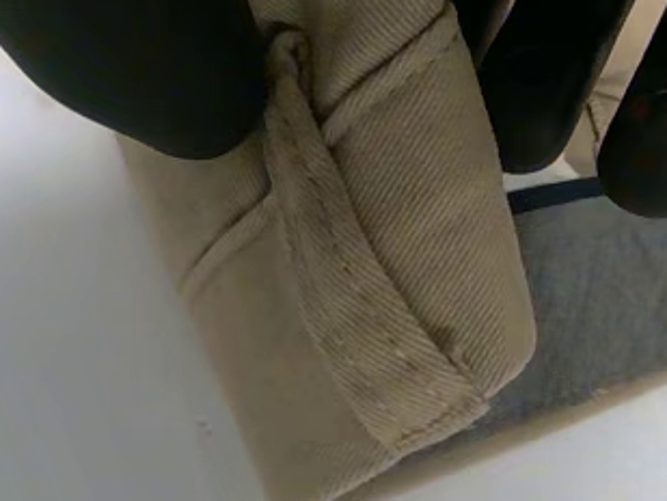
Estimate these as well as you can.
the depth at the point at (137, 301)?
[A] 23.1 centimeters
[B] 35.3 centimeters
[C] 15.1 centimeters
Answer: [C] 15.1 centimeters
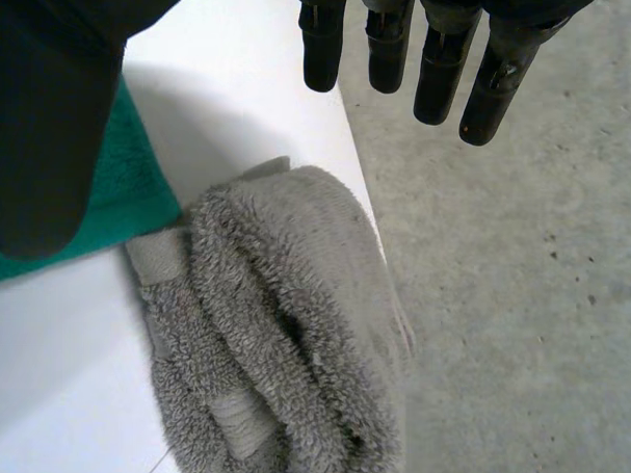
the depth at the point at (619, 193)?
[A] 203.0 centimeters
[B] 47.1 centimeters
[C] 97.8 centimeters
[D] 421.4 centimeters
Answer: [B] 47.1 centimeters
